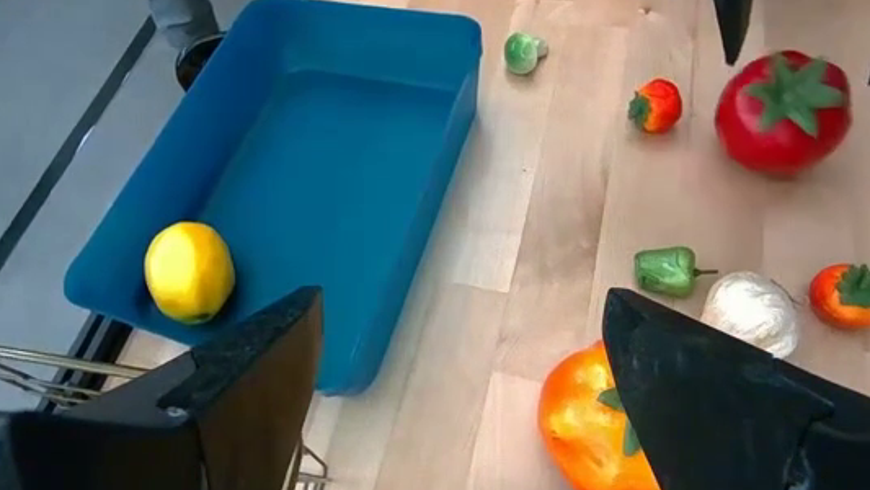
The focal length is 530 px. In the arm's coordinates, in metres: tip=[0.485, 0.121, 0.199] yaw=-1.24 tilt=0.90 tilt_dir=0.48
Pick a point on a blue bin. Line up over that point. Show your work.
Blue bin: at (320, 162)
Spot straight below the gripper: (513, 444)
Gap right in the picture ≈ -0.125 m
Gap up in the picture ≈ 0.197 m
Picture right, in the arm's axes = (cos(yaw), sin(yaw)) = (cos(-1.24), sin(-1.24)) = (0.325, -0.946)
Picture up, in the arm's axes = (-sin(yaw), cos(yaw)) = (0.946, 0.325)
Move = gap right · picture right + gap up · picture up = -0.125 · (0.325, -0.946) + 0.197 · (0.946, 0.325) = (0.146, 0.182) m
New position = tip + move = (0.485, 0.121) + (0.146, 0.182) = (0.631, 0.303) m
Length of the move = √(0.146² + 0.182²) = 0.233 m
Lined up before the move (within 0.02 m)? 0.233 ≥ 0.02, so no
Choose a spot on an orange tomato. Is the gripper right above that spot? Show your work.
Orange tomato: at (596, 423)
Spot straight below the gripper: (513, 444)
Gap right in the picture ≈ 0.039 m
Gap up in the picture ≈ 0.000 m
Picture right, in the arm's axes = (cos(yaw), sin(yaw)) = (cos(-1.24), sin(-1.24)) = (0.325, -0.946)
Picture up, in the arm's axes = (-sin(yaw), cos(yaw)) = (0.946, 0.325)
Move = gap right · picture right + gap up · picture up = 0.039 · (0.325, -0.946) + 0.000 · (0.946, 0.325) = (0.013, -0.037) m
New position = tip + move = (0.485, 0.121) + (0.013, -0.037) = (0.498, 0.084) m
Length of the move = √(0.013² + (-0.037)²) = 0.039 m
Lined up (within 0.02 m)? 0.039 ≥ 0.02, so no
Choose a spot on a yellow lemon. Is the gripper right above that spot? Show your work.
Yellow lemon: at (190, 271)
Spot straight below the gripper: (513, 444)
Gap right in the picture ≈ -0.182 m
Gap up in the picture ≈ 0.094 m
Picture right, in the arm's axes = (cos(yaw), sin(yaw)) = (cos(-1.24), sin(-1.24)) = (0.325, -0.946)
Picture up, in the arm's axes = (-sin(yaw), cos(yaw)) = (0.946, 0.325)
Move = gap right · picture right + gap up · picture up = -0.182 · (0.325, -0.946) + 0.094 · (0.946, 0.325) = (0.030, 0.203) m
New position = tip + move = (0.485, 0.121) + (0.030, 0.203) = (0.515, 0.324) m
Length of the move = √(0.030² + 0.203²) = 0.205 m
Lined up (within 0.02 m)? 0.205 ≥ 0.02, so no
